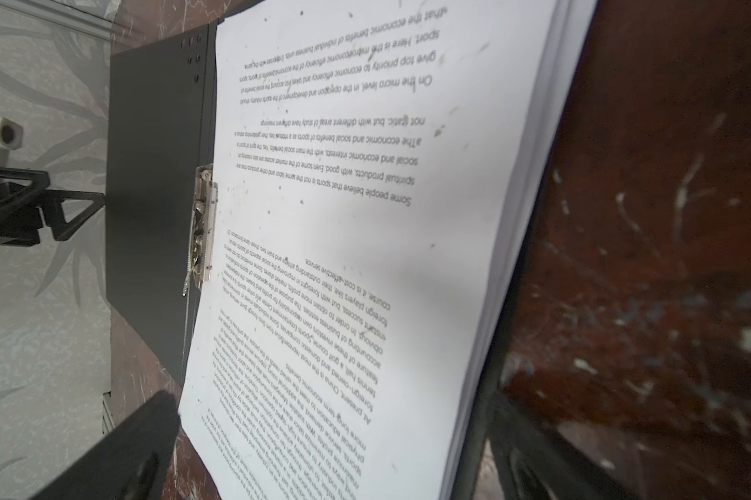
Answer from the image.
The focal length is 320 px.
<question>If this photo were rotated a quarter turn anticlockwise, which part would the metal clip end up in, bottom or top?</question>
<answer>bottom</answer>
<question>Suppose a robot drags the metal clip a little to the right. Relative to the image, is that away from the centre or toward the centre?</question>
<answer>toward the centre</answer>
